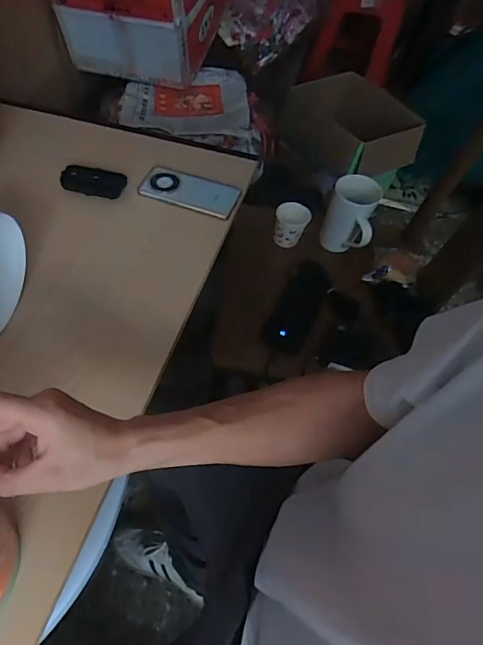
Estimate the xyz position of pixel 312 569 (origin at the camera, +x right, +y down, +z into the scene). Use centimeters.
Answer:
(4.4, 18.7, 35.7)

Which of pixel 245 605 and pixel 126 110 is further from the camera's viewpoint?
pixel 126 110

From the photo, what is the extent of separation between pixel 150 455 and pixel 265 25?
4.699 ft

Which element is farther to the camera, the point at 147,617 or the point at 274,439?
the point at 147,617

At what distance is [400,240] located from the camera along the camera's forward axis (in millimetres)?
1075

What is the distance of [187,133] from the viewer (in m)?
1.112

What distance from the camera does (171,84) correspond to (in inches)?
46.47

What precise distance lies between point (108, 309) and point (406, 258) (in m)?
0.652

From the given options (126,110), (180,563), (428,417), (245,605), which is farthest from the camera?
(126,110)

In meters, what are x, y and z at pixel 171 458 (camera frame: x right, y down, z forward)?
(-0.069, 0.117, 0.378)

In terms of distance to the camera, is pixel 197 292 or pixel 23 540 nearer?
pixel 23 540

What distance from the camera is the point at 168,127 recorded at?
3.698 feet

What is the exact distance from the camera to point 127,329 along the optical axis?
592 mm

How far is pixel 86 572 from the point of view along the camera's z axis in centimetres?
41.3

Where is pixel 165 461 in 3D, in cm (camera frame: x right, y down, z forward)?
(-7.3, 12.0, 37.6)

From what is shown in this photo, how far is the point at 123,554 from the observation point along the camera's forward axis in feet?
3.118

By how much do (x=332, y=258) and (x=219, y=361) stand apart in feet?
1.155

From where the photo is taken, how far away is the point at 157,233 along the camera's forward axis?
0.697m

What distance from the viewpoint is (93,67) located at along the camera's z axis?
3.861 ft

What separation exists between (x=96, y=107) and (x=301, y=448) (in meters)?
1.152

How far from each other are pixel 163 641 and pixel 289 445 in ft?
2.537

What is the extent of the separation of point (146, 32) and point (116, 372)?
92.3cm

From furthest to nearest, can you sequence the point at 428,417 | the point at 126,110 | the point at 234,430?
the point at 126,110 → the point at 234,430 → the point at 428,417
